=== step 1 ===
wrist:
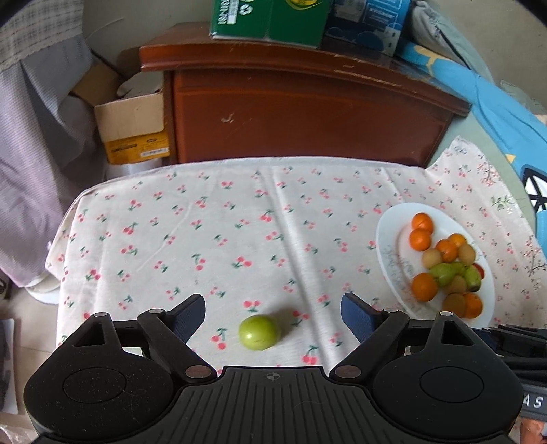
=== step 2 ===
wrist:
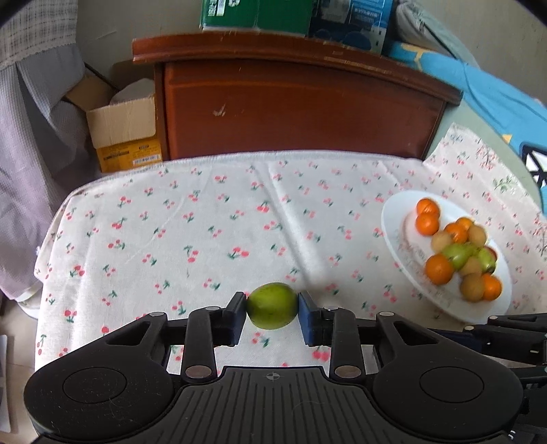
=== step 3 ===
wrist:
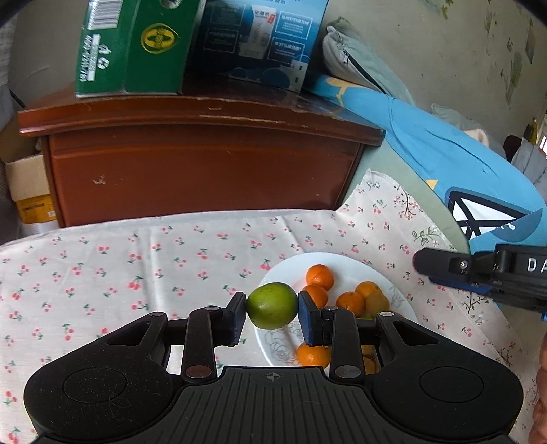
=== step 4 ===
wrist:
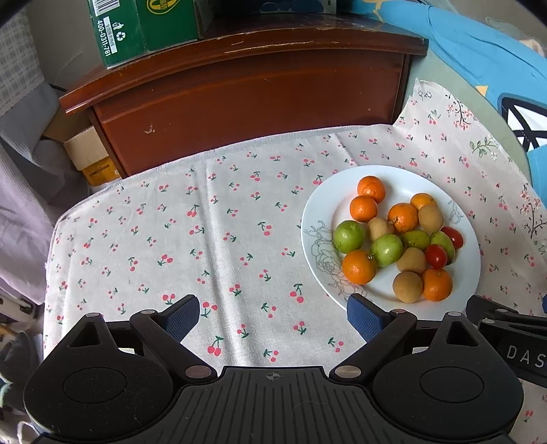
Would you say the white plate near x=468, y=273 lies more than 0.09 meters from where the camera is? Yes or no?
yes
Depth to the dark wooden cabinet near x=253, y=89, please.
0.278 meters
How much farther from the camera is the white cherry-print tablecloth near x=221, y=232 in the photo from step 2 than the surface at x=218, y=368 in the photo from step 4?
0.046 meters
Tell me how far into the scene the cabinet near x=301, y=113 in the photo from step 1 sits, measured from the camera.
0.291 meters
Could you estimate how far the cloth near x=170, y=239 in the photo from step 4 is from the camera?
0.266 meters
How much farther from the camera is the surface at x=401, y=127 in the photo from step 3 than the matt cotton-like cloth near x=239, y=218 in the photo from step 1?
0.053 meters
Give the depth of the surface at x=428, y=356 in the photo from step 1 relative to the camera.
0.058 meters
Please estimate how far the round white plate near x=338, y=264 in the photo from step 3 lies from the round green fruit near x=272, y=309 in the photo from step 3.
0.204 meters
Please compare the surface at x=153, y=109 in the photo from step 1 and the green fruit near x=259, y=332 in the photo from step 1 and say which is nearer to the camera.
the green fruit near x=259, y=332 in the photo from step 1
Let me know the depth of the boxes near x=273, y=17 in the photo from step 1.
0.180 meters
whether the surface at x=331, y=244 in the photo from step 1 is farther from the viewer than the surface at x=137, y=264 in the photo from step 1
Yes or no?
yes
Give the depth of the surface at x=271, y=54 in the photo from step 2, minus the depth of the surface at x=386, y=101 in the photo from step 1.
-0.076 meters
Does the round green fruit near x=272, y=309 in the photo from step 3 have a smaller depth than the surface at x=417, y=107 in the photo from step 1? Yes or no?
yes
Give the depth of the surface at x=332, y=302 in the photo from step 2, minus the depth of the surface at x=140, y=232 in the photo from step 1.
-0.047 meters
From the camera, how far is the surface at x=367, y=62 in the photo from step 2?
0.243 meters
